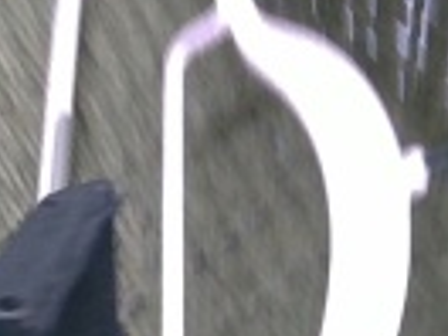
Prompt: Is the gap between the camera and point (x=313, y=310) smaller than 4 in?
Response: No.

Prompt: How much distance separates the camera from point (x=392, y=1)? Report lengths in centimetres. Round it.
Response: 22

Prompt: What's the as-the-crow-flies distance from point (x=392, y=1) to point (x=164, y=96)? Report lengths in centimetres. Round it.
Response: 9

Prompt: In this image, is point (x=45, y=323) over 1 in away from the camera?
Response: Yes.

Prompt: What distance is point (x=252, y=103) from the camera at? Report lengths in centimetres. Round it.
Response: 26

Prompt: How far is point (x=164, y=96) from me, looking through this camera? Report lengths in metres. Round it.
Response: 0.27

